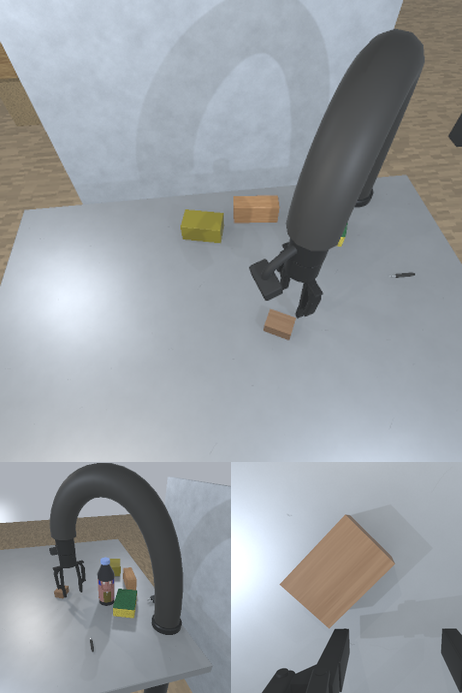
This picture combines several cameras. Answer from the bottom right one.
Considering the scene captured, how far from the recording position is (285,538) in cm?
15.5

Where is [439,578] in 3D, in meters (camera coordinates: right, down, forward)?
(0.057, 0.001, 0.151)

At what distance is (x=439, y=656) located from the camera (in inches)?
6.39

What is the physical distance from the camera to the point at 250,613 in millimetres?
169

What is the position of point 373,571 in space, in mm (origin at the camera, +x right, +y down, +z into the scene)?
(14, -3, 128)

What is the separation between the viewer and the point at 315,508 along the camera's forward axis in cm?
14.9

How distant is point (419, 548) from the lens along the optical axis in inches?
5.82

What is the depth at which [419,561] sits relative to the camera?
0.491 feet

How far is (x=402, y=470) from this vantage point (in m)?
0.14

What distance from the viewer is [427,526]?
14.5 centimetres

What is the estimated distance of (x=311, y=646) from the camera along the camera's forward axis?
0.17 metres

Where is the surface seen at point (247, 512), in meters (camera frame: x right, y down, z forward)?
(-0.057, -0.038, 0.154)
